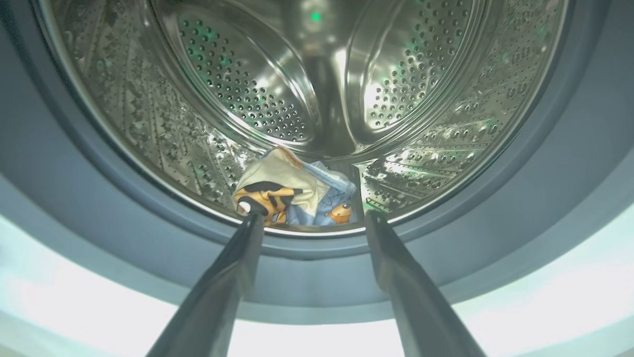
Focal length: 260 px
- Work out how far point (74, 173) is from the camera's viewpoint. Round it.
- 15 centimetres
- Work out how far point (149, 319) is from the camera's viewpoint. Round it.
- 17 centimetres
- Work out how far point (283, 267) is from the camera's viewpoint. Round it.
- 21 centimetres
- Work out how far point (192, 239) is from the camera's viewpoint. Round it.
- 20 centimetres
- Work out how far point (323, 353) is from the camera's viewpoint. Round it.
- 19 centimetres
- Work out how far point (153, 12) is from the camera's viewpoint. Round it.
- 29 centimetres
- depth of point (101, 210)
Round it.
- 16 centimetres
